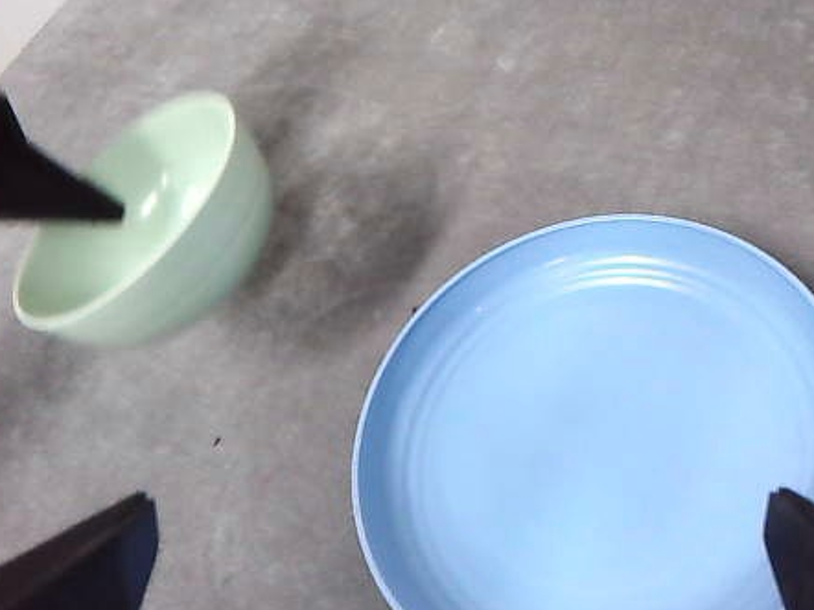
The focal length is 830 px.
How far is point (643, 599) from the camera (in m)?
0.300
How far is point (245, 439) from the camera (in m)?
0.415
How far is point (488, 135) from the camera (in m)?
0.460
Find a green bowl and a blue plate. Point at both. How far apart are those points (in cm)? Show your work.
Green bowl: at (164, 251), depth ≈ 32.3 cm
Blue plate: at (586, 417), depth ≈ 34.5 cm
Gap in the image plane ≈ 18.0 cm
Depth gap = 34.5 - 32.3 = 2.2 cm
Distance = √(gap in the image plane² + depth gap²) = √(18.0² + 2.2²) = 18.1 cm
